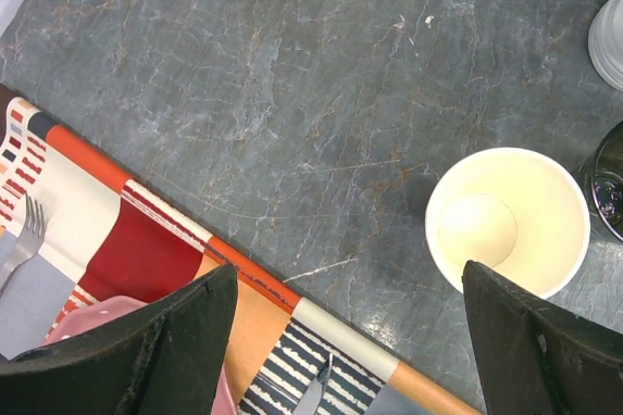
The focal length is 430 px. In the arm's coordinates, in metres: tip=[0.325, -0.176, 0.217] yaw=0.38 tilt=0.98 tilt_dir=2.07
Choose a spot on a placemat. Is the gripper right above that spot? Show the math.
Placemat: at (116, 241)
Spot straight below the gripper: (394, 263)
Offset right in the picture ≈ -0.248 m
Offset up in the picture ≈ 0.019 m
Picture right, in the arm's axes = (cos(yaw), sin(yaw)) = (cos(0.38), sin(0.38)) = (0.929, 0.371)
Picture up, in the arm's axes = (-sin(yaw), cos(yaw)) = (-0.371, 0.929)
Move = offset right × picture right + offset up × picture up = -0.248 × (0.929, 0.371) + 0.019 × (-0.371, 0.929) = (-0.237, -0.074) m
New position = tip + move = (0.325, -0.176) + (-0.237, -0.074) = (0.088, -0.250) m
Length of the move = √((-0.237)² + (-0.074)²) = 0.248 m
Lined up (within 0.02 m)? 0.248 ≥ 0.02, so no
